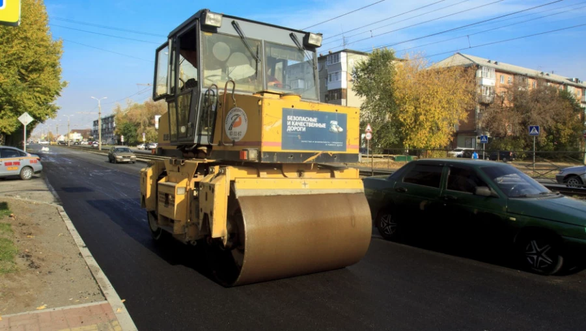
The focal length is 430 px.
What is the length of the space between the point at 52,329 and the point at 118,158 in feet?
104

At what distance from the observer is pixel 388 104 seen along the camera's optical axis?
46438mm

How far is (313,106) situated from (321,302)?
2421 mm

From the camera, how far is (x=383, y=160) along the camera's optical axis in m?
27.0

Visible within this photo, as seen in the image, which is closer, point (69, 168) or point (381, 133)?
point (69, 168)

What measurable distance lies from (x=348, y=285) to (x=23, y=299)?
373 cm

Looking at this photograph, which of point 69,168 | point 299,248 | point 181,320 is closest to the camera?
point 181,320

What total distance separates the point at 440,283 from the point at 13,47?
22867mm

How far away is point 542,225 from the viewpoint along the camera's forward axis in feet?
19.3

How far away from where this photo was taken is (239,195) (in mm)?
5047

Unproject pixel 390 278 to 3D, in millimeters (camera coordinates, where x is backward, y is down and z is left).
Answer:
(-5801, 1533, -1333)

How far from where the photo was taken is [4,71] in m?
18.2

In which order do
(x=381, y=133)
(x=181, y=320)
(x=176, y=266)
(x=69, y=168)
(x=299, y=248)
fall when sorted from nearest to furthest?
(x=181, y=320), (x=299, y=248), (x=176, y=266), (x=69, y=168), (x=381, y=133)

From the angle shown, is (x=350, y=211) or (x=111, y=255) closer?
(x=350, y=211)

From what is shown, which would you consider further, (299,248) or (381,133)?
(381,133)

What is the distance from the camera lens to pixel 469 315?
14.9 ft

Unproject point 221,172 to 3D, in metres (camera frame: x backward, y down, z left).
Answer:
(-5.29, 0.08, 0.88)

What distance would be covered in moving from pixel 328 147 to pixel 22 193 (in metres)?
12.5

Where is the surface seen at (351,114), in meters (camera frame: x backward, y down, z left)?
(-5.93, -0.71, -0.82)

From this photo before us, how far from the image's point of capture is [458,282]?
222 inches

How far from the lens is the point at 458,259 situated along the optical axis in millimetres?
6781

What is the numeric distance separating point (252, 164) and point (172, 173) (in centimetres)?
175

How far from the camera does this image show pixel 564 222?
5.70 meters
